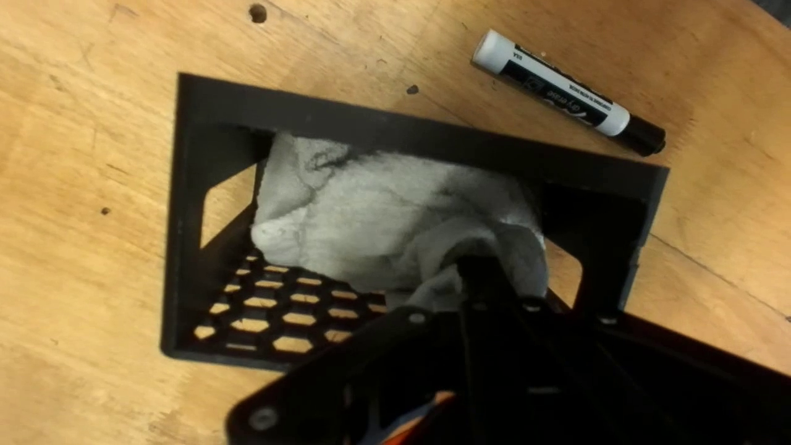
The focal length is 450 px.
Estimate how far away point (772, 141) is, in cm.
27.8
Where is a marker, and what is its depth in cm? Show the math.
Location: (501, 56)
Endpoints: (479, 43), (662, 148)
Apparent size = √((662 − 479)² + (148 − 43)²) = 211 px
True size ≈ 12.0 cm
Depth = focal length × true size / apparent size = 450 × 12.0 / 211 = 25.6 cm
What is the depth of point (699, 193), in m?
0.279
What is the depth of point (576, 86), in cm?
24.3
